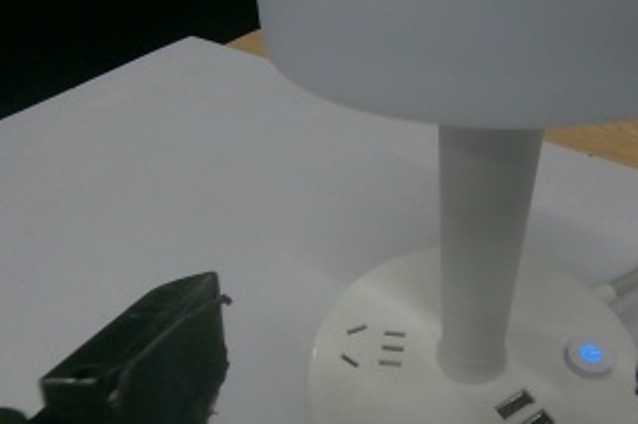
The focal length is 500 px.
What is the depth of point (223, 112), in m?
0.371
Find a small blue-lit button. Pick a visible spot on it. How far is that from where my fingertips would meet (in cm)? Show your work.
Where the fingertips would meet: at (419, 300), depth ≈ 11.2 cm
Small blue-lit button: at (591, 359), depth ≈ 16.5 cm
Forward = object depth − fingertip depth = 16.5 − 11.2 = 5.3 cm
Right of the fingertips ≈ 6.2 cm
Down from the fingertips ≈ 2.3 cm
Distance = √(forward² + right² + down²) = √(5.3² + 6.2² + 2.3²) = 8.5 cm
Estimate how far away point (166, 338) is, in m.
0.070
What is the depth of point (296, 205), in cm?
28.7
